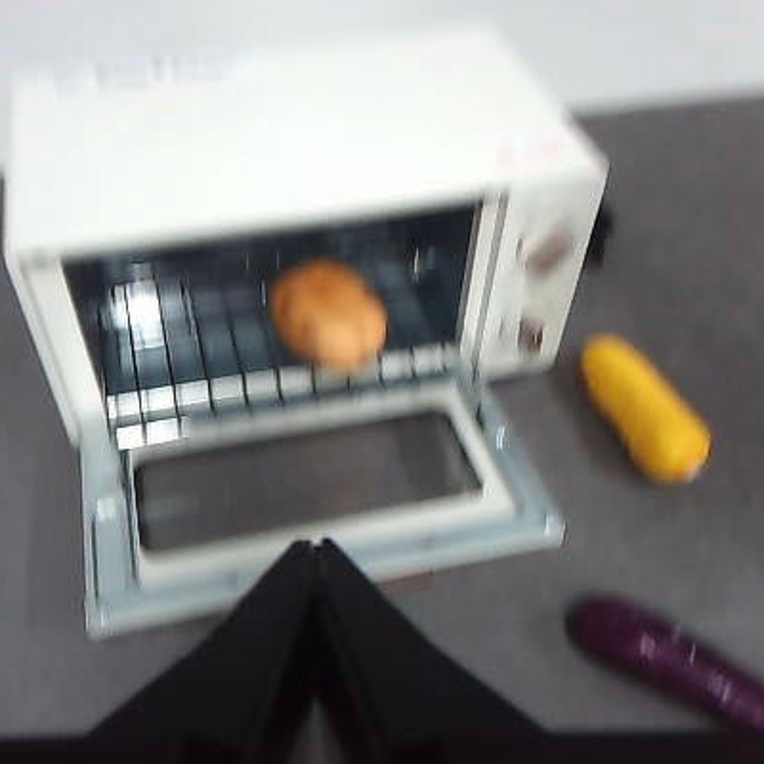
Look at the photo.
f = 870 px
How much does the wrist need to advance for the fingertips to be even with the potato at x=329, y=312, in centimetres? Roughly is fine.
Looks like 42 centimetres.
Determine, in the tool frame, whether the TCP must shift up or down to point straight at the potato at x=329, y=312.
The gripper should go down.
